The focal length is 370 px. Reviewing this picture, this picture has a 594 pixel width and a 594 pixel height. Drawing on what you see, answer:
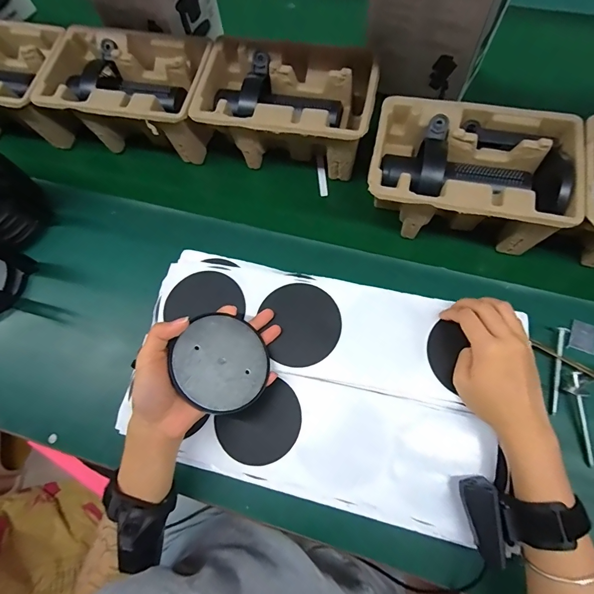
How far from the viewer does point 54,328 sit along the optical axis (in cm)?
53.1

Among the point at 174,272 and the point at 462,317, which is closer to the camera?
the point at 462,317

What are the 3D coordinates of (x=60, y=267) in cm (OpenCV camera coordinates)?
(-34.6, -4.3, 54.1)

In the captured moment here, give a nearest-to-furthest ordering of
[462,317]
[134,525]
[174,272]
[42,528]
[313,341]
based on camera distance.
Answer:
[134,525] → [462,317] → [313,341] → [174,272] → [42,528]

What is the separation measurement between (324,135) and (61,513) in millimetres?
1238

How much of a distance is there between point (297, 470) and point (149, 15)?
0.659 m

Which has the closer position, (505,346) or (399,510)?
(505,346)

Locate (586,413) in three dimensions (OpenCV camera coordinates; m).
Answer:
(0.318, 0.127, 0.407)

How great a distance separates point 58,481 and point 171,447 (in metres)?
1.100

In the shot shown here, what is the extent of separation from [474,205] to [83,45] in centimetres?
58.7

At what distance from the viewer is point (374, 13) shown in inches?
18.82

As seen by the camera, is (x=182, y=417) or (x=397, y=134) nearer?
(x=182, y=417)

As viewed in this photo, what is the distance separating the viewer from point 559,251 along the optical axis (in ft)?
1.604

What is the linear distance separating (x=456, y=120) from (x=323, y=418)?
0.386m

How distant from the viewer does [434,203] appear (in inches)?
15.99

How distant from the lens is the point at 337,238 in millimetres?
544

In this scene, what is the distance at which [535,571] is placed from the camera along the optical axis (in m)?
0.316

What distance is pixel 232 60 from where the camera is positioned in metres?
0.526

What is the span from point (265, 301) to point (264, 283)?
0.023 m

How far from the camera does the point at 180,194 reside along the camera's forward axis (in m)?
0.621

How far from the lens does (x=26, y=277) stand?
1.725 ft

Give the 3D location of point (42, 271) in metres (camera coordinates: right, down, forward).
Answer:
(-0.368, -0.037, 0.534)

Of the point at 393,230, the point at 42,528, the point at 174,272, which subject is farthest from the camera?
the point at 42,528
